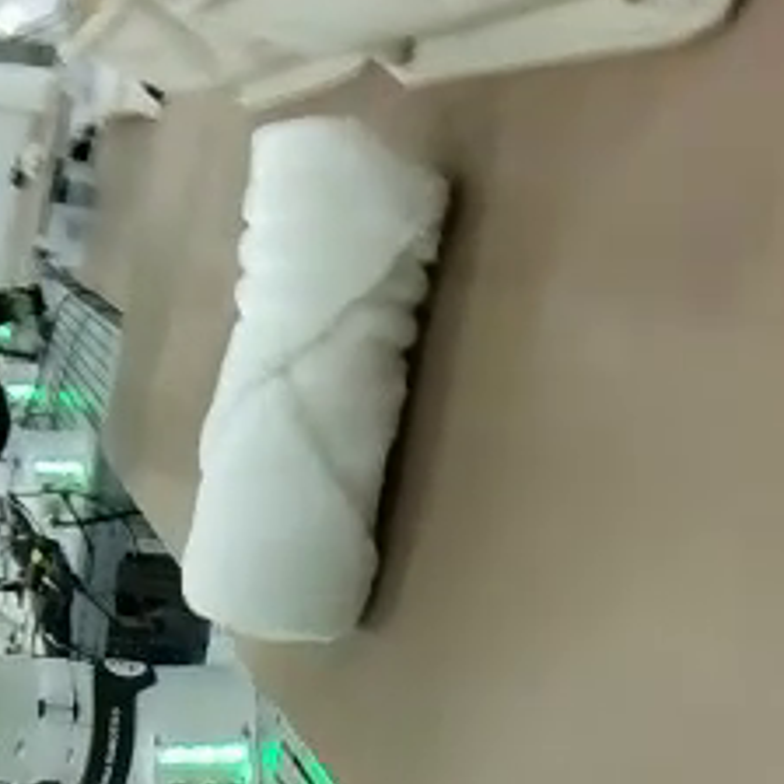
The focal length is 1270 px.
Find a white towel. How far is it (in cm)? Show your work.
Position in the image: (341, 222)
Opposite edges: (268, 640), (358, 122)
Size in pixels = √((358 − 268)² + (640 − 122)²) = 526 px
True size ≈ 21.0 cm
Distance from the camera = focal length × true size ÷ size in pixels = 1270 × 21.0 ÷ 526 = 50.7 cm
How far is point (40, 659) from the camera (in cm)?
103.5
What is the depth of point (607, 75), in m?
0.41
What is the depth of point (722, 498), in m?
0.34
